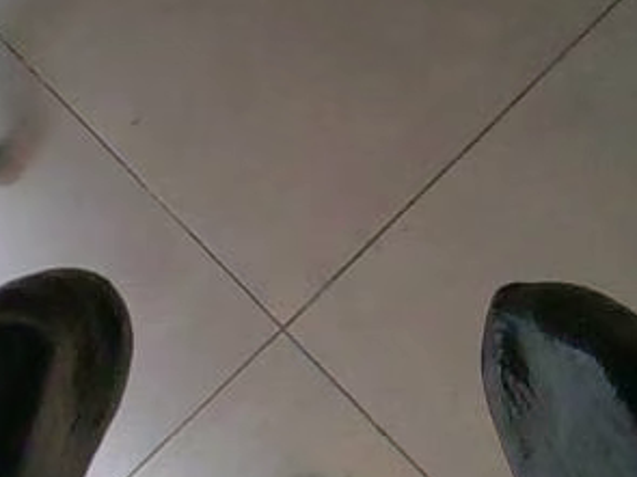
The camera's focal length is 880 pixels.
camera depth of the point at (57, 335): 7.7 cm.
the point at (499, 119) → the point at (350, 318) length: 18.6 cm.
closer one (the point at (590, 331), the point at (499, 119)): The point at (590, 331).
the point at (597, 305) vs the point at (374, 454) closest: The point at (597, 305).
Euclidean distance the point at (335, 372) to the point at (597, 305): 55.9 cm.
